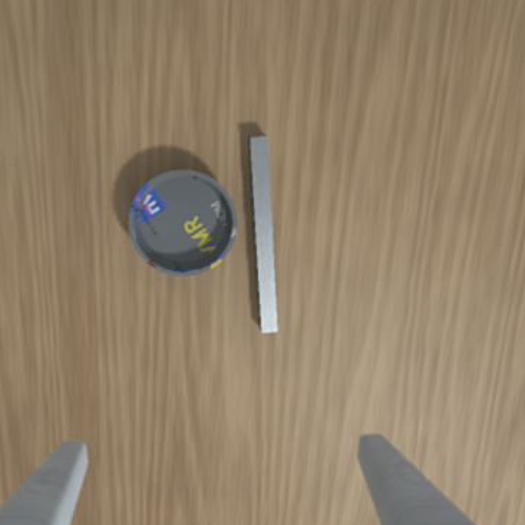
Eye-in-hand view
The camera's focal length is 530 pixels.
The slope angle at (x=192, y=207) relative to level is 0 degrees.
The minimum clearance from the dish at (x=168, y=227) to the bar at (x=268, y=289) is 1 cm.
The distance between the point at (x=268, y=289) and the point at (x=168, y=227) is 7 cm.
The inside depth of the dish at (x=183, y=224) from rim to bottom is 1 cm.
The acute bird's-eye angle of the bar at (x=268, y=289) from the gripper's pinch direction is 87 degrees.
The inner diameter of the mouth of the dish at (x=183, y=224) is 5 cm.
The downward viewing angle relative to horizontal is 72 degrees.
